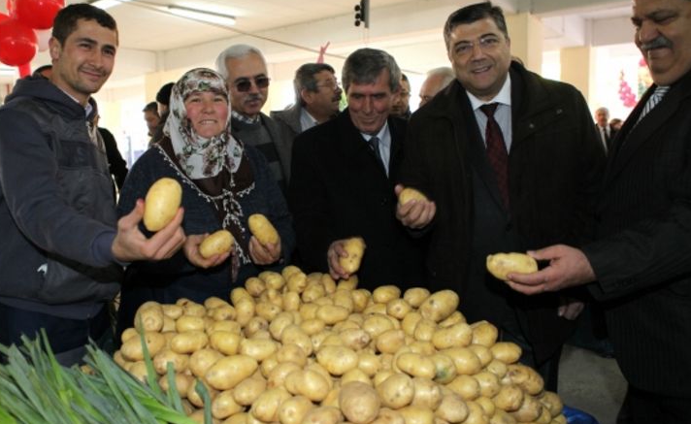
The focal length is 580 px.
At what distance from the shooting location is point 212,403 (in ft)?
4.15

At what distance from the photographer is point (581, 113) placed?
80.7 inches

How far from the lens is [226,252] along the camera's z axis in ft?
5.79

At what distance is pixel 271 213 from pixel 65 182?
0.73 meters

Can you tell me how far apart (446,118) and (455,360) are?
1.04 meters

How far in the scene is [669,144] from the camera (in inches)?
60.0

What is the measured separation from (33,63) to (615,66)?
12.8 m

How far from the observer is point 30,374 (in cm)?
118

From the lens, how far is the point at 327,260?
6.84ft

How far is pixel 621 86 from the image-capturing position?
42.6ft

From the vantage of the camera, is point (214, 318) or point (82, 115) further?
point (82, 115)

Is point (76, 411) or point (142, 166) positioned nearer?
point (76, 411)

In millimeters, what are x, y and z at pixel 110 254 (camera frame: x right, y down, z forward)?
(-561, 102, 1372)

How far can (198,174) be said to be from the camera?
2062 millimetres

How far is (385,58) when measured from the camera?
2.36m

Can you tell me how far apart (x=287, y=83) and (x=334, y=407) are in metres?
13.4

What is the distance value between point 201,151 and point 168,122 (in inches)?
8.2

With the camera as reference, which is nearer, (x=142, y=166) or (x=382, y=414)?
(x=382, y=414)

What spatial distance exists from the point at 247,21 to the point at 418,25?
114 inches

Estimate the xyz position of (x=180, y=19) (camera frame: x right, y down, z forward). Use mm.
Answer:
(-2694, -3147, 9402)

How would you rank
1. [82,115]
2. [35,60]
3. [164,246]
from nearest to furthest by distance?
[164,246] → [82,115] → [35,60]

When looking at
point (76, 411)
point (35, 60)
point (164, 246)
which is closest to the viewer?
point (76, 411)

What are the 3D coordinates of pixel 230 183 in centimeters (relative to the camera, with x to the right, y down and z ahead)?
(-42, -10, 210)
